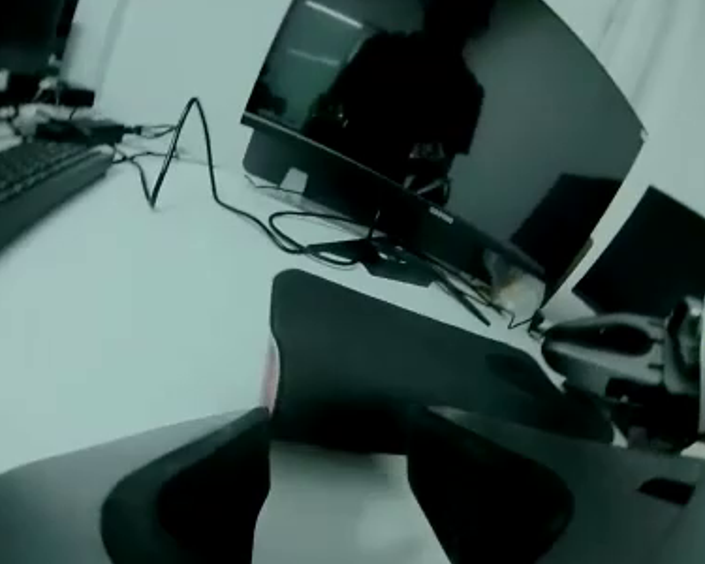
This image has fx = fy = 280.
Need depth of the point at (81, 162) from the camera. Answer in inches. about 8.2 in
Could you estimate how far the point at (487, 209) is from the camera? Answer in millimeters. about 417 mm
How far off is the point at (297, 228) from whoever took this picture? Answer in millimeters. about 390 mm
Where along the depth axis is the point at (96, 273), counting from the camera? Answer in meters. about 0.155 m
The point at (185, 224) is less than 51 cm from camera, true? yes
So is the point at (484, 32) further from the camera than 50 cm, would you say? no
